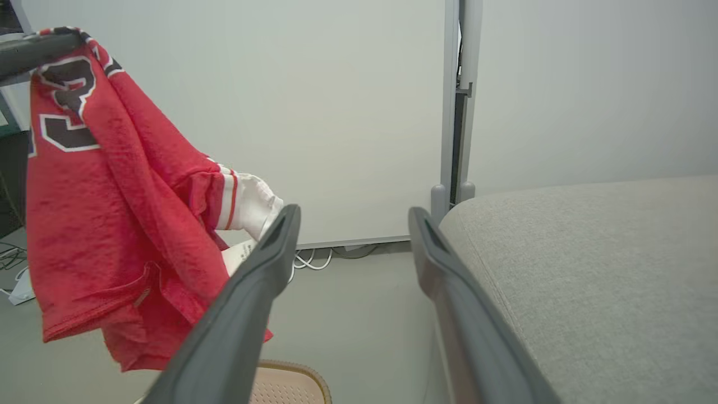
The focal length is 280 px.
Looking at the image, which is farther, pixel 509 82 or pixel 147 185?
pixel 509 82

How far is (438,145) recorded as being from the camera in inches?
28.01

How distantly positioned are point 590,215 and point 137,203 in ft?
1.60

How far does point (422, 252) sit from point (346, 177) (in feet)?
2.22

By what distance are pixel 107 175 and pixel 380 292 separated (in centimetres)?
67.4

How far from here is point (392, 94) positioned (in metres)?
0.66

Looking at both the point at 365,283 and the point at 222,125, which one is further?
the point at 365,283

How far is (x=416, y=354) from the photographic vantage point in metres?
0.59

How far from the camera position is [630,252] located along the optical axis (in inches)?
11.04

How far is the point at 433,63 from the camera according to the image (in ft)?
2.04

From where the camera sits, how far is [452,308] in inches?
2.54

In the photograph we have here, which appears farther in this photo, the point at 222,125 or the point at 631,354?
the point at 222,125

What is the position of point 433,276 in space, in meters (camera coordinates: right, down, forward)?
(0.021, 0.021, 0.076)

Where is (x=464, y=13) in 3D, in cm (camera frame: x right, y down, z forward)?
(23.4, -40.4, 58.4)

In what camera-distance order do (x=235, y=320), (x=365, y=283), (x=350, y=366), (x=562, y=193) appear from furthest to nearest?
(x=365, y=283), (x=350, y=366), (x=562, y=193), (x=235, y=320)

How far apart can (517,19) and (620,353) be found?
64.9 centimetres

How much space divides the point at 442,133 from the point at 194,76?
0.61 meters

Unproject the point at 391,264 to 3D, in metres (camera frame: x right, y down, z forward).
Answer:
(0.108, 0.197, 0.851)

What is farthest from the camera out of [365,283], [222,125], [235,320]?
[365,283]

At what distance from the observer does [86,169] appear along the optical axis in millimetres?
174

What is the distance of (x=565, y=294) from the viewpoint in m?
0.26

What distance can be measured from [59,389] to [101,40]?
0.81 meters

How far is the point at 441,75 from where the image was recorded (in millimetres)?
635
